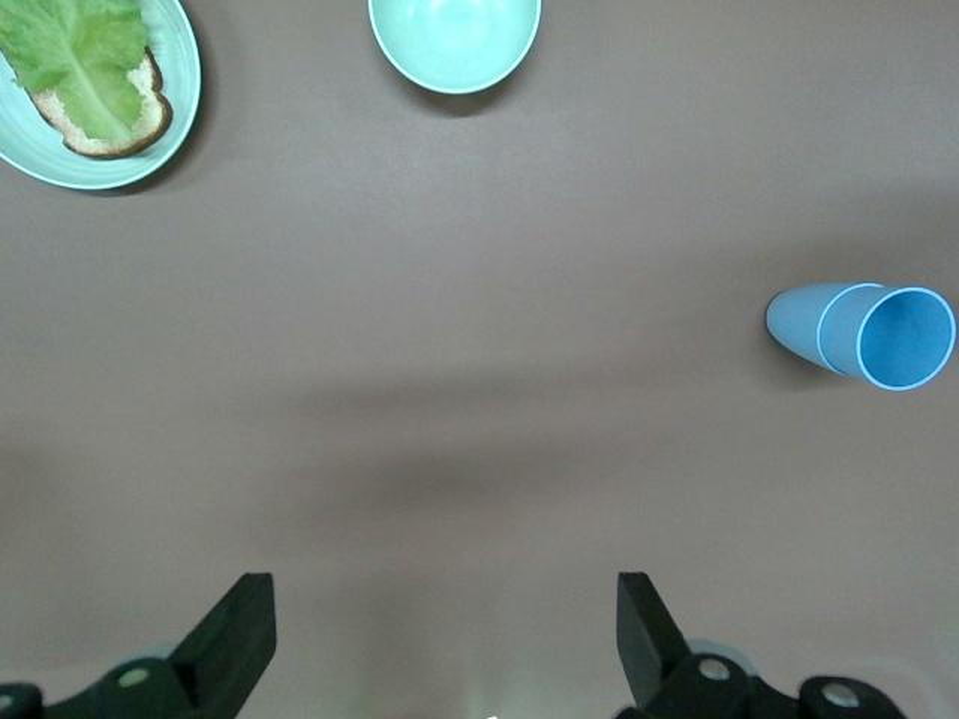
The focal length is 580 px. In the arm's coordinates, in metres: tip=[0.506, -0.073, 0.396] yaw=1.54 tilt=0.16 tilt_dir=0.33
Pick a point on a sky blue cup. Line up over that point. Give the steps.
Sky blue cup: at (820, 322)
Spot straight below the gripper: (449, 334)
Offset right in the image: about 0.307 m
Offset up in the image: about 0.018 m
Image right, in the arm's axes = (cos(yaw), sin(yaw)) = (cos(1.54), sin(1.54)) = (0.031, 1.000)
Image up, in the arm's axes = (-sin(yaw), cos(yaw)) = (-1.000, 0.031)
Move = offset right * image right + offset up * image up = 0.307 * (0.031, 1.000) + 0.018 * (-1.000, 0.031) = (-0.008, 0.308) m
New position = tip + move = (0.506, -0.073) + (-0.008, 0.308) = (0.498, 0.235) m
Length of the move = sqrt((-0.008)^2 + 0.308^2) = 0.308 m
Lined up before moving (within 0.02 m)? 0.308 >= 0.02, so no
